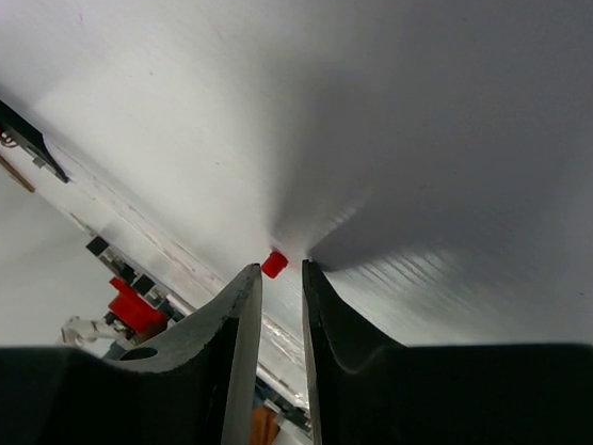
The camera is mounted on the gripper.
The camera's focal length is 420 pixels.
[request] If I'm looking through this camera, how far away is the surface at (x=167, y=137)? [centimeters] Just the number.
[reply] 14.4
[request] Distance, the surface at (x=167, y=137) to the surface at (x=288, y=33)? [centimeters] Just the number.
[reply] 8.5
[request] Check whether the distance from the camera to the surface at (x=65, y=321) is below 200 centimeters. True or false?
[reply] True.
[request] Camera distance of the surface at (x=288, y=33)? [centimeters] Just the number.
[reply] 7.0
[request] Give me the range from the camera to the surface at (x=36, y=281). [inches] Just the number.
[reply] 42.3
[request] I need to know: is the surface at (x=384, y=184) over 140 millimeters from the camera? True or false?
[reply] False.
